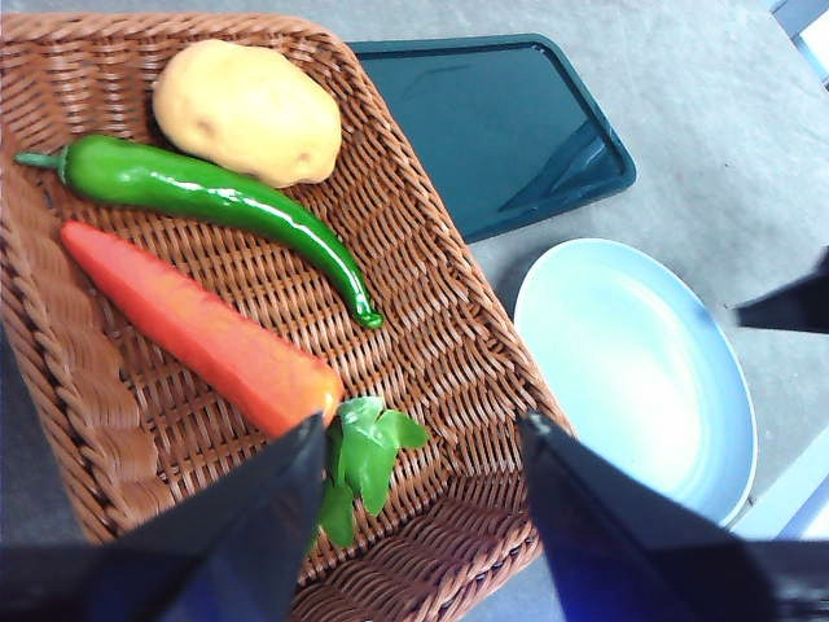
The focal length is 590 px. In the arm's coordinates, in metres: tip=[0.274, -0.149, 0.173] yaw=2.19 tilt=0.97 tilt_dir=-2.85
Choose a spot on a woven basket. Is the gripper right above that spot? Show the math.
Woven basket: pixel (143, 434)
Going straight down, the gripper lands at: (271, 545)
Error right in the picture ≈ -0.060 m
Error up in the picture ≈ 0.036 m
Picture right, in the arm's axes = (cos(yaw), sin(yaw)) = (cos(2.19), sin(2.19)) = (-0.580, 0.814)
Picture up, in the arm's axes = (-sin(yaw), cos(yaw)) = (-0.814, -0.580)
Move = error right × picture right + error up × picture up = -0.060 × (-0.580, 0.814) + 0.036 × (-0.814, -0.580) = (0.005, -0.070) m
New position = tip + move = (0.274, -0.149) + (0.005, -0.070) = (0.279, -0.219) m
Distance to move = √(0.005² + (-0.070)²) = 0.070 m
Lined up (within 0.02 m)? 0.070 ≥ 0.02, so no
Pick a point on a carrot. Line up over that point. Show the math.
Carrot: pixel (280, 385)
Going straight down, the gripper lands at: (271, 545)
Error right in the picture ≈ -0.014 m
Error up in the picture ≈ 0.053 m
Picture right, in the arm's axes = (cos(yaw), sin(yaw)) = (cos(2.19), sin(2.19)) = (-0.580, 0.814)
Picture up, in the arm's axes = (-sin(yaw), cos(yaw)) = (-0.814, -0.580)
Move = error right × picture right + error up × picture up = -0.014 × (-0.580, 0.814) + 0.053 × (-0.814, -0.580) = (-0.035, -0.042) m
New position = tip + move = (0.274, -0.149) + (-0.035, -0.042) = (0.239, -0.191) m
Distance to move = √((-0.035)² + (-0.042)²) = 0.055 m
Lined up already (within 0.02 m)? 0.055 ≥ 0.02, so no
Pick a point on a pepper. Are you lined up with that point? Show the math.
Pepper: pixel (108, 169)
Going straight down, the gripper lands at: (271, 545)
Error right in the picture ≈ -0.099 m
Error up in the picture ≈ 0.143 m
Picture right, in the arm's axes = (cos(yaw), sin(yaw)) = (cos(2.19), sin(2.19)) = (-0.580, 0.814)
Picture up, in the arm's axes = (-sin(yaw), cos(yaw)) = (-0.814, -0.580)
Move = error right × picture right + error up × picture up = -0.099 × (-0.580, 0.814) + 0.143 × (-0.814, -0.580) = (-0.059, -0.164) m
New position = tip + move = (0.274, -0.149) + (-0.059, -0.164) = (0.215, -0.313) m
Distance to move = √((-0.059)² + (-0.164)²) = 0.174 m
Lined up (within 0.02 m)? 0.174 ≥ 0.02, so no
